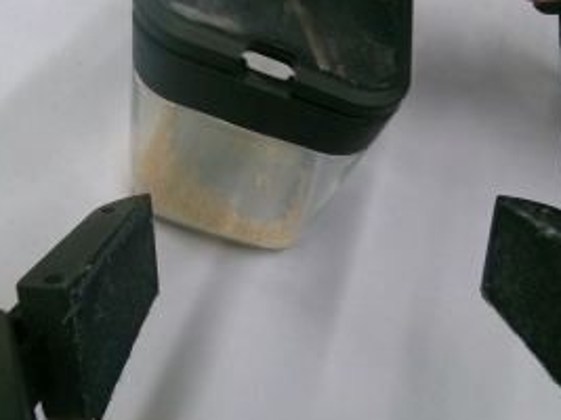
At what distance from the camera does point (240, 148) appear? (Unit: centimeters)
13.9 cm

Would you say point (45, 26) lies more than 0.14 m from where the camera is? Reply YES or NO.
YES

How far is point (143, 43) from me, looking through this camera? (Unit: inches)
4.5 in

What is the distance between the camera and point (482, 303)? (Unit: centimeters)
20.1 cm

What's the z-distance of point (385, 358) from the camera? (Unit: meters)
0.175 m

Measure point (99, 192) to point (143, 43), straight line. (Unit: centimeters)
7.7 cm

